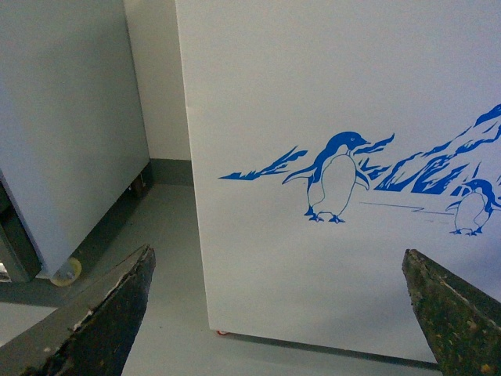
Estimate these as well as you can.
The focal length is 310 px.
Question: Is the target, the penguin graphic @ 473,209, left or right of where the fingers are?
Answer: From what I can see, right.

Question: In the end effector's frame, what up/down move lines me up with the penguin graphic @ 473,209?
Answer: Move the gripper 13.1 centimeters down.

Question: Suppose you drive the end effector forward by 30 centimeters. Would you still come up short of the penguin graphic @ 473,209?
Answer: No

